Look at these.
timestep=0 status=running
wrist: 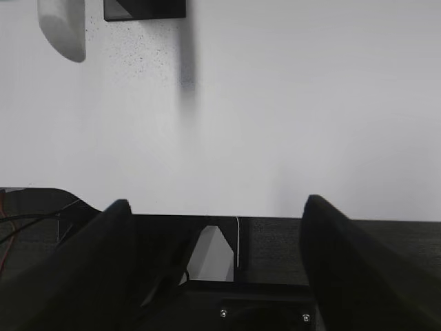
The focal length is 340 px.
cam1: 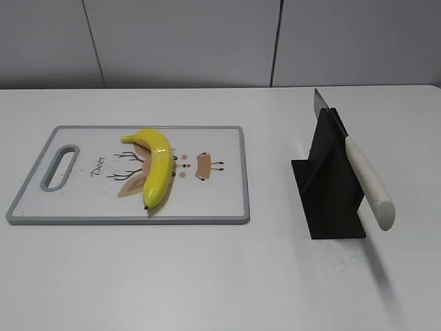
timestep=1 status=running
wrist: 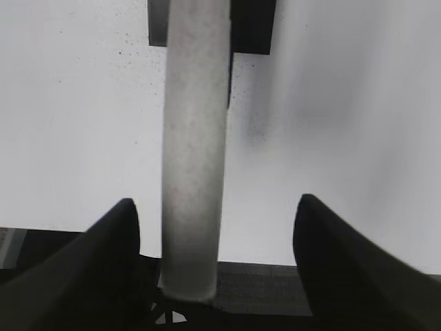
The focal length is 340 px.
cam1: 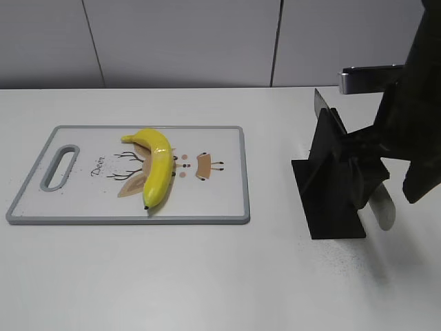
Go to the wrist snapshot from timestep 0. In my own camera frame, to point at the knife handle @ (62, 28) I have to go up.
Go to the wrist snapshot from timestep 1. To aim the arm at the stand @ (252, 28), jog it 23mm to the right and 57mm up.
